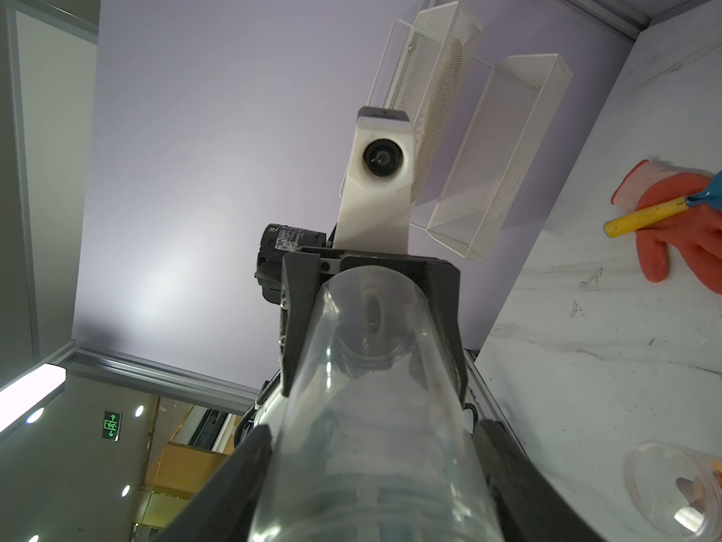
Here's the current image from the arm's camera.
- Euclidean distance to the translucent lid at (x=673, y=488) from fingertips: 30.2 centimetres
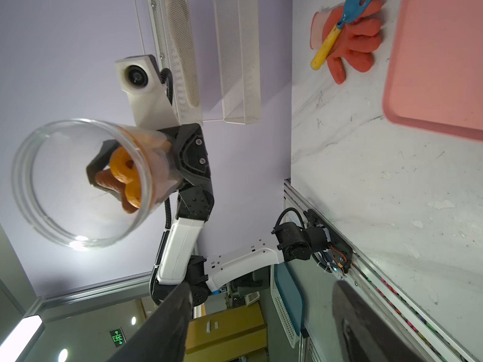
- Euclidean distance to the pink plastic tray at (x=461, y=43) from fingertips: 33.5 centimetres
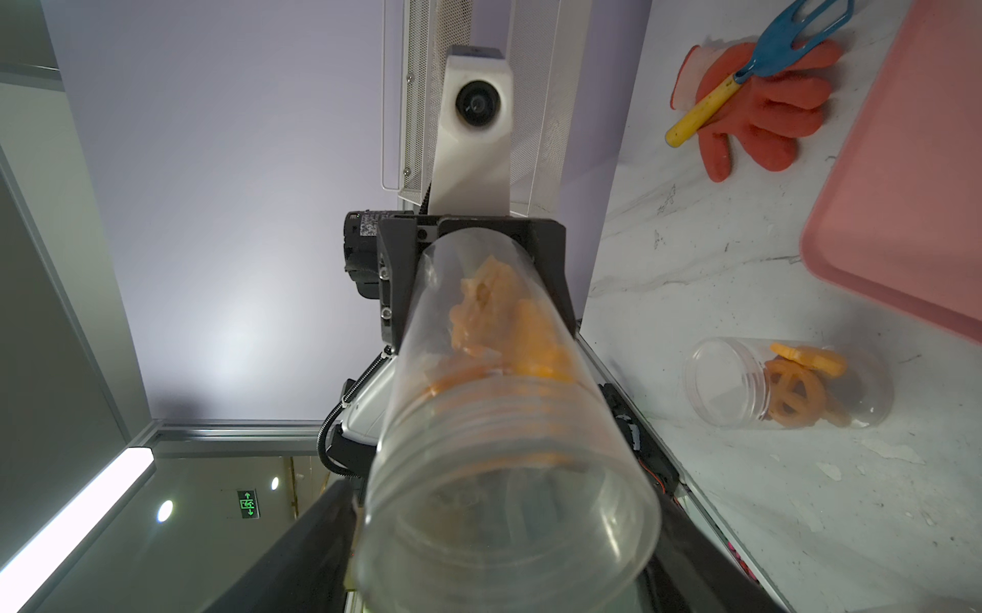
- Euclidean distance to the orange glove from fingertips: 42.8 centimetres
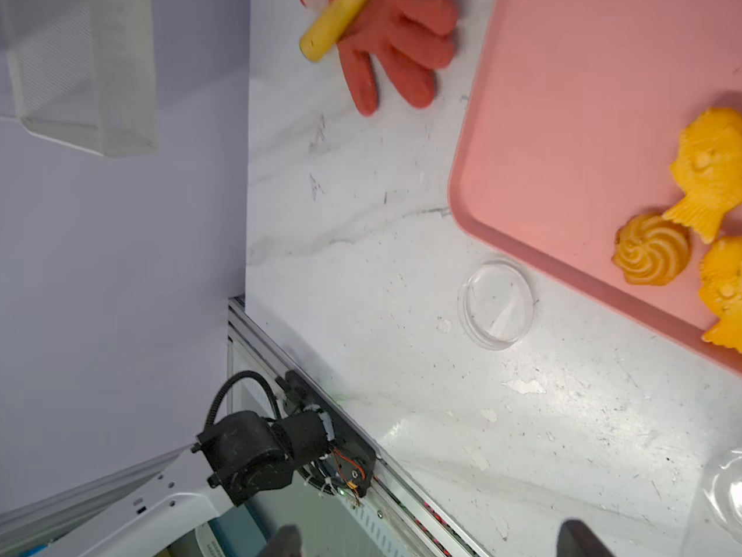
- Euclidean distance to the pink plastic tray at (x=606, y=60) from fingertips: 27.0 centimetres
